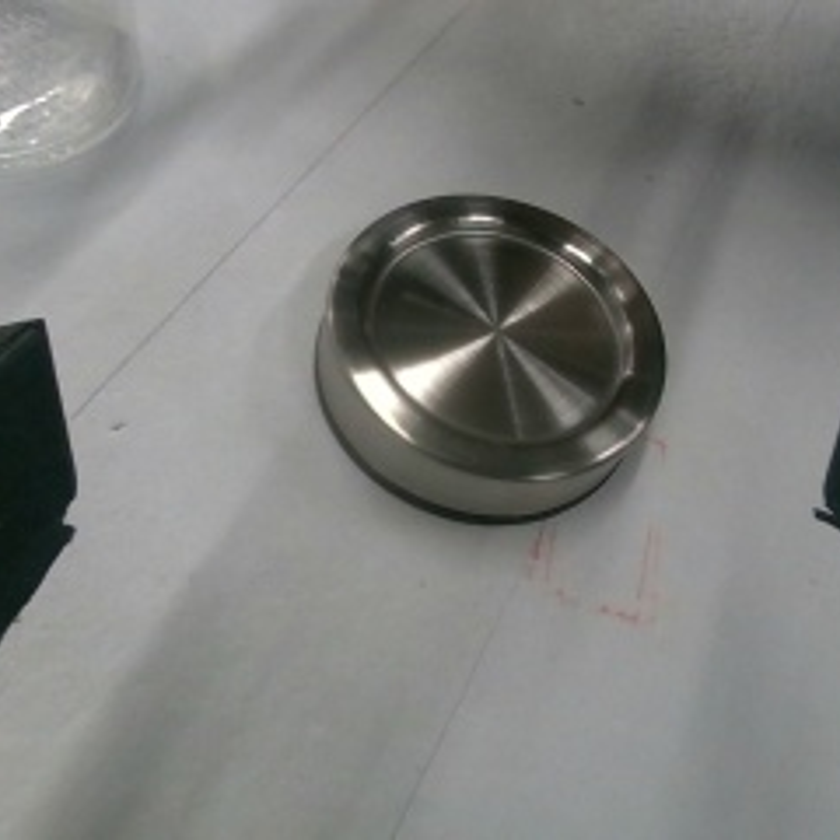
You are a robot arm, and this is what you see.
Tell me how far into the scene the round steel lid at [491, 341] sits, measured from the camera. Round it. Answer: 16 cm
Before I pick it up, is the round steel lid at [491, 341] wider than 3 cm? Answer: Yes
